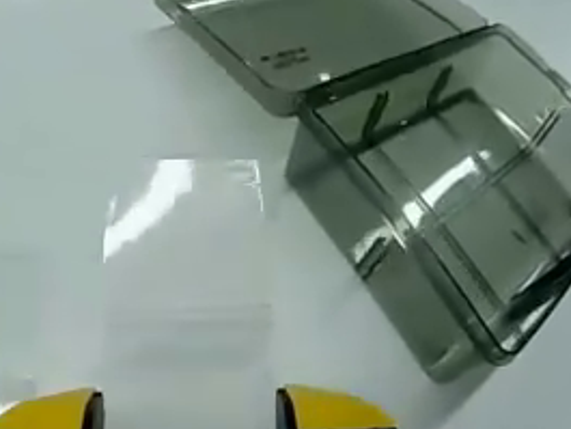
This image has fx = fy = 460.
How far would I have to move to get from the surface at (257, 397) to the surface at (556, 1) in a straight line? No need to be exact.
About 503 millimetres.
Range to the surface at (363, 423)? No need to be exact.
About 88 millimetres.
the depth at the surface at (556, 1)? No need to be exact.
About 402 millimetres.
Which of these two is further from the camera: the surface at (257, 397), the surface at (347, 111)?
The surface at (347, 111).
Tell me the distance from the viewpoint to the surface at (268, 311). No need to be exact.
About 164 millimetres.
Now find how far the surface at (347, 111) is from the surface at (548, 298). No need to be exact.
About 112 millimetres.
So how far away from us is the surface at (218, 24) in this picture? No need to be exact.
About 204 millimetres.
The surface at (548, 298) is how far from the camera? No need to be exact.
About 147 millimetres.
